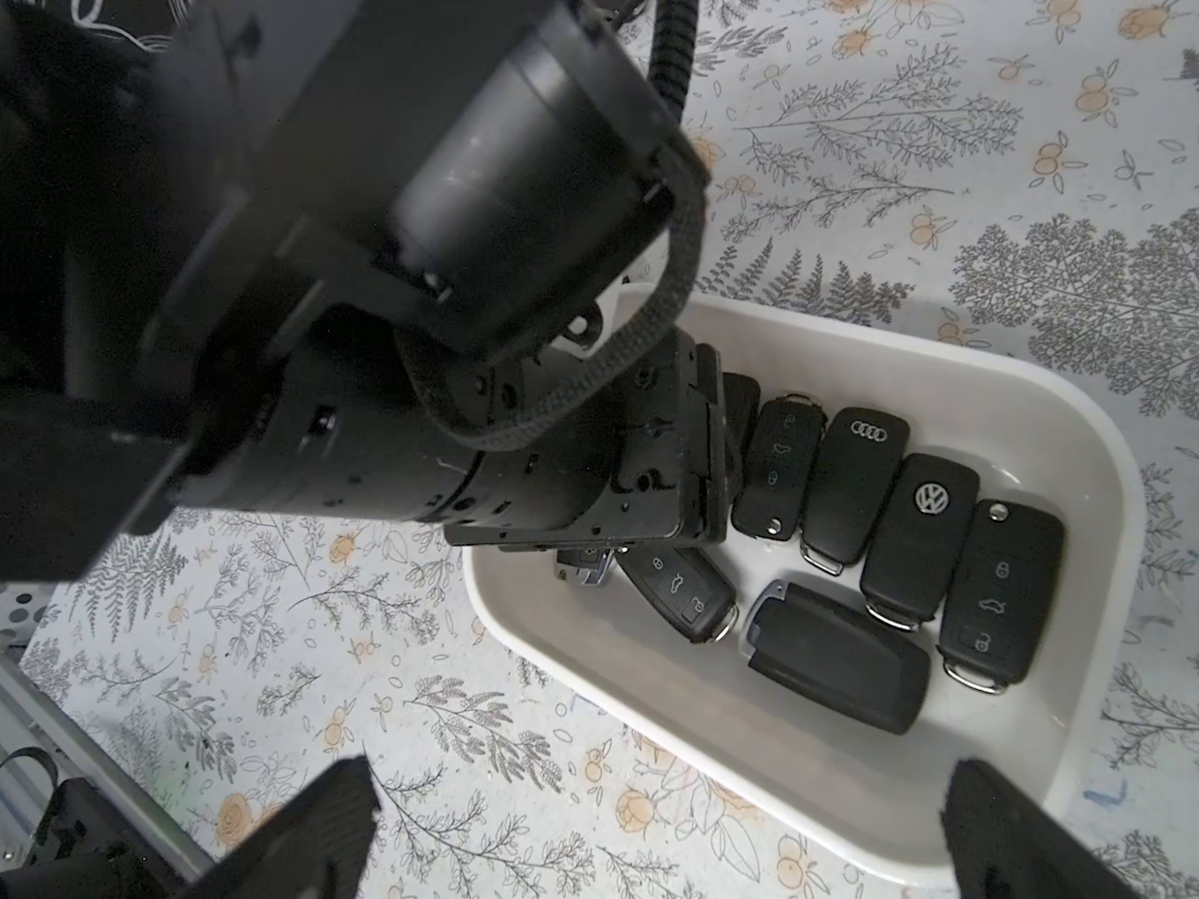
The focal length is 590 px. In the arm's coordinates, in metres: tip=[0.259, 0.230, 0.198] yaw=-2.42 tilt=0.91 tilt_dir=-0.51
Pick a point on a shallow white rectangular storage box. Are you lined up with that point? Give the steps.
Shallow white rectangular storage box: at (852, 783)
Where the gripper would land, going straight down: (828, 741)
Offset right in the image ≈ 0.010 m
Offset up in the image ≈ -0.013 m
Image right, in the arm's axes = (cos(yaw), sin(yaw)) = (cos(-2.42), sin(-2.42)) = (-0.751, -0.661)
Image up, in the arm's axes = (-sin(yaw), cos(yaw)) = (0.661, -0.751)
Move = offset right * image right + offset up * image up = 0.010 * (-0.751, -0.661) + (-0.013) * (0.661, -0.751) = (-0.016, 0.003) m
Target = tip + move = (0.259, 0.230) + (-0.016, 0.003) = (0.243, 0.233) m
Distance to move = sqrt((-0.016)^2 + 0.003^2) = 0.016 m
Lined up (within 0.02 m)? 0.016 < 0.02, so yes
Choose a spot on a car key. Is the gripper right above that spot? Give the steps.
Car key: at (1016, 540)
Where the gripper would land, going straight down: (828, 741)
Offset right in the image ≈ 0.081 m
Offset up in the image ≈ 0.070 m
Image right, in the arm's axes = (cos(yaw), sin(yaw)) = (cos(-2.42), sin(-2.42)) = (-0.751, -0.661)
Image up, in the arm's axes = (-sin(yaw), cos(yaw)) = (0.661, -0.751)
Move = offset right * image right + offset up * image up = 0.081 * (-0.751, -0.661) + 0.070 * (0.661, -0.751) = (-0.015, -0.106) m
Target = tip + move = (0.259, 0.230) + (-0.015, -0.106) = (0.244, 0.124) m
Distance to move = sqrt((-0.015)^2 + (-0.106)^2) = 0.107 m
Lined up (within 0.02 m)? 0.107 >= 0.02, so no
